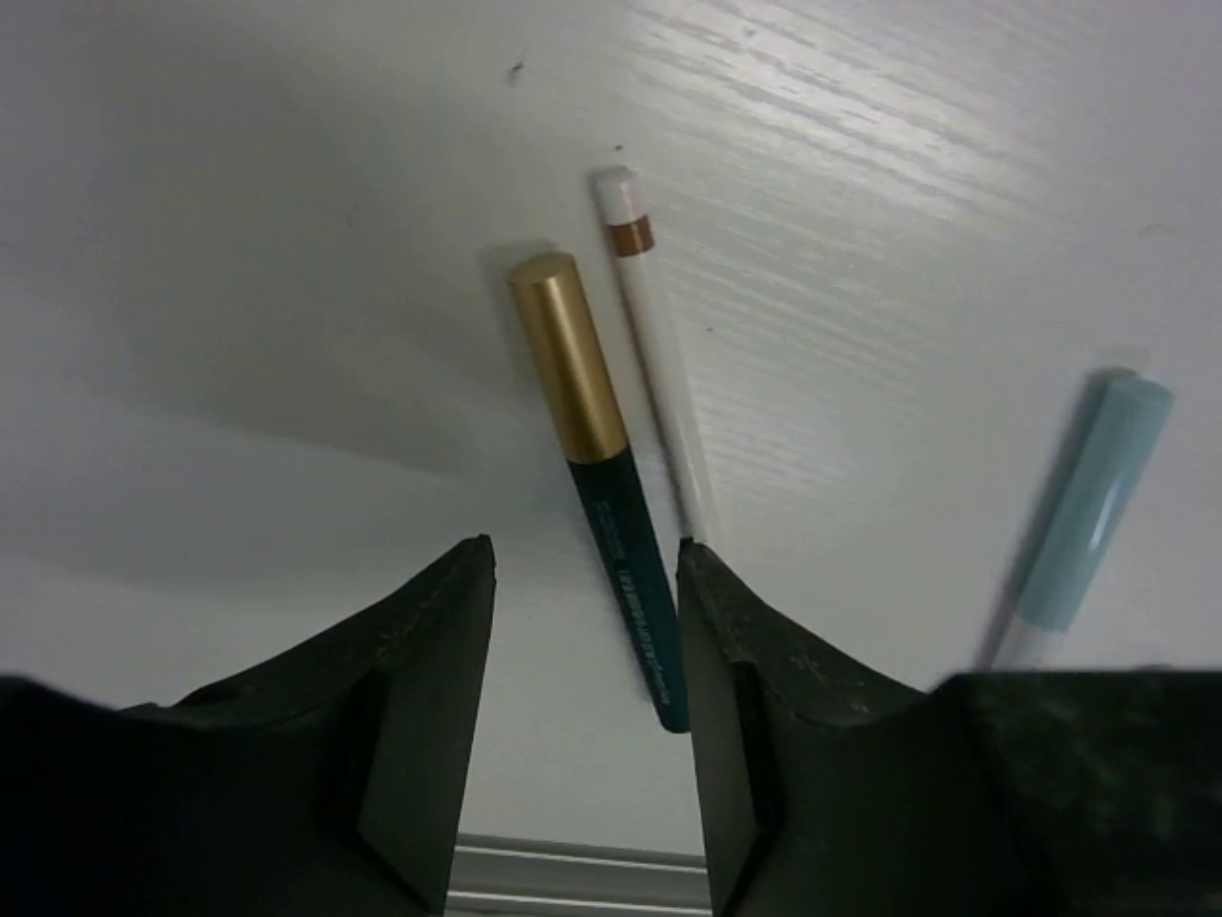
Set the gripper width for the gold cap: how wide is it?
About 1.2 centimetres.

If you measured the gold cap with a tape, what would you get along its longest side?
About 4.1 centimetres.

Tell me the distance between the camera and the gold cap.
About 13.6 centimetres.

